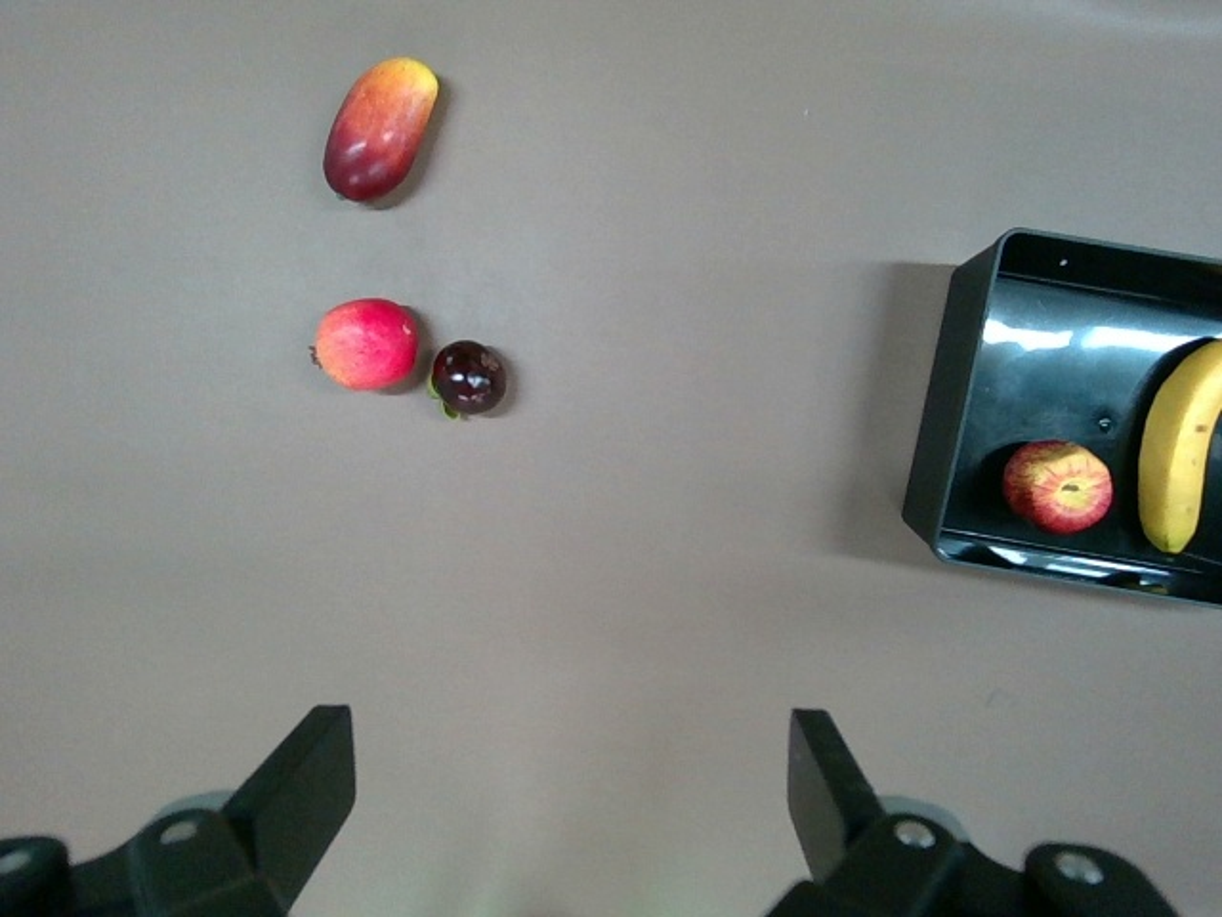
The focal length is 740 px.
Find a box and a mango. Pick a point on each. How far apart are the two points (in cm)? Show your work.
Box: at (946, 440), depth ≈ 55.3 cm
Mango: at (382, 130), depth ≈ 56.9 cm
Gap across the image ≈ 49.1 cm
Depth gap = 56.9 - 55.3 = 1.6 cm
Total distance = sqrt(gap across the image^2 + depth gap^2) = sqrt(49.1^2 + 1.6^2) = 49.1 cm
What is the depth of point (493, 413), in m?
0.642
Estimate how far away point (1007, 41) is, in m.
0.586
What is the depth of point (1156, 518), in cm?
59.5
